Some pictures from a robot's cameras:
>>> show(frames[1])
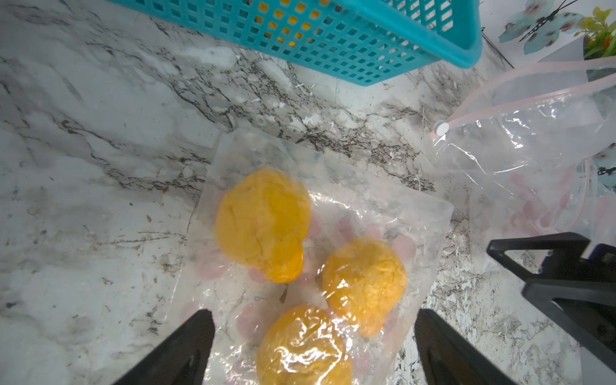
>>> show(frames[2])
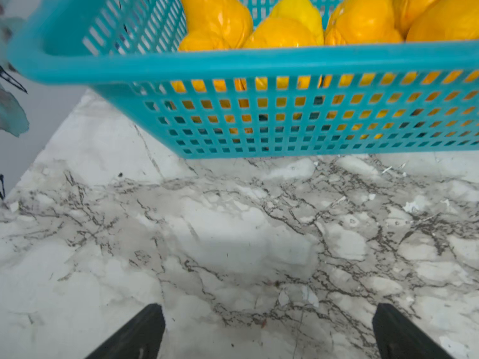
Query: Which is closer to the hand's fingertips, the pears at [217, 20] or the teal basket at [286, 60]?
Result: the teal basket
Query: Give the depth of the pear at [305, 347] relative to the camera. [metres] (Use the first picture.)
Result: 0.156 meters
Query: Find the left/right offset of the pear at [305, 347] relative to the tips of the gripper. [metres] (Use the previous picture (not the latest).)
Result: left: 0.004 meters
